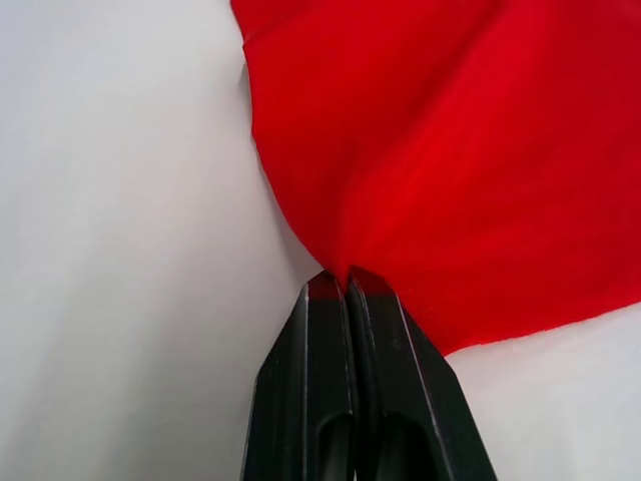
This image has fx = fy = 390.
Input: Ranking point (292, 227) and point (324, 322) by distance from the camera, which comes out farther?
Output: point (292, 227)
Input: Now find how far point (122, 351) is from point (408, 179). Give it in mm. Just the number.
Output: 93
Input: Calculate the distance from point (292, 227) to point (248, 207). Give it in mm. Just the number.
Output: 19
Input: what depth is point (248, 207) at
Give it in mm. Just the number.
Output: 128
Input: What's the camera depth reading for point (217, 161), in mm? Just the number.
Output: 139
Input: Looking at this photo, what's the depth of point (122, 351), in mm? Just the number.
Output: 105
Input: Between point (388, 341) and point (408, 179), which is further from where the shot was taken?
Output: point (408, 179)
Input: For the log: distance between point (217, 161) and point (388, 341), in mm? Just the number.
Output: 99
